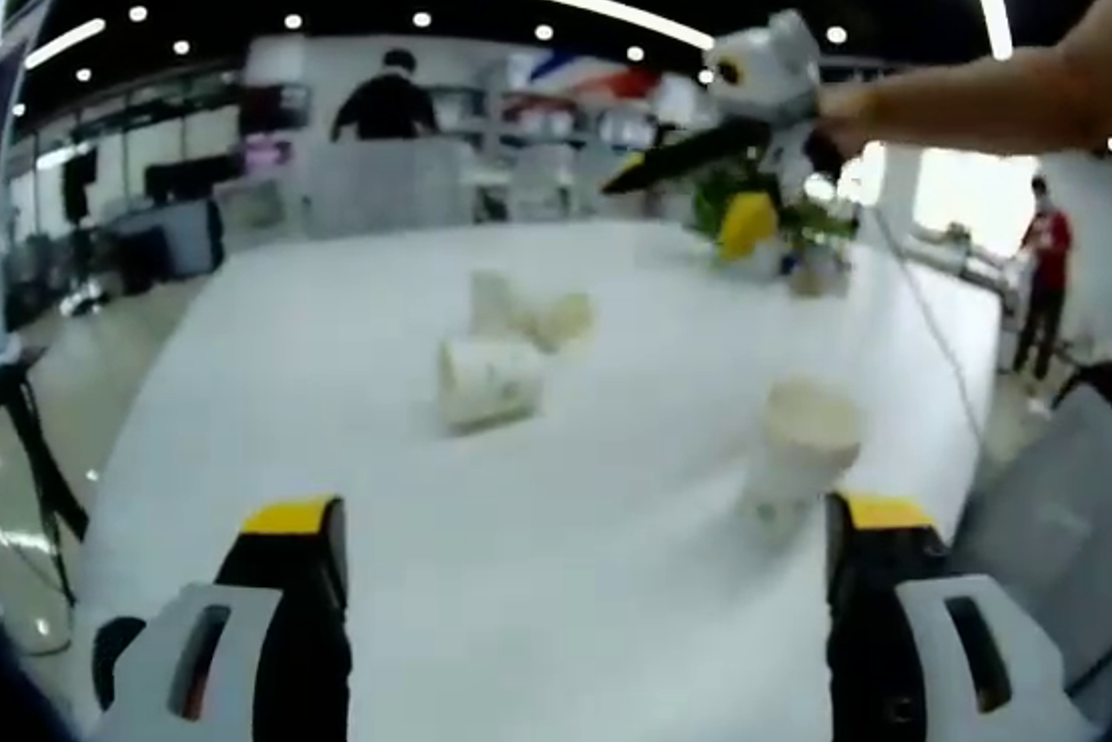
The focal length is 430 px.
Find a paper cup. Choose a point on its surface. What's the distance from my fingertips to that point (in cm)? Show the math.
Where the fingertips would meet: pixel (567, 483), depth ~ 12.4 cm
Paper cup: pixel (487, 376), depth ~ 33.1 cm
Ahead = object depth - fingertip depth = 33.1 - 12.4 = 20.7 cm
Right of the fingertips ~ -6.7 cm
Down from the fingertips ~ -0.5 cm
Straight-line distance = sqrt(ahead**2 + right**2 + down**2) = sqrt(20.7**2 + (-6.7)**2 + (-0.5)**2) = 21.8 cm
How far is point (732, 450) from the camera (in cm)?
33.7
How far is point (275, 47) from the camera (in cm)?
325.5
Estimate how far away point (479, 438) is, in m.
0.335
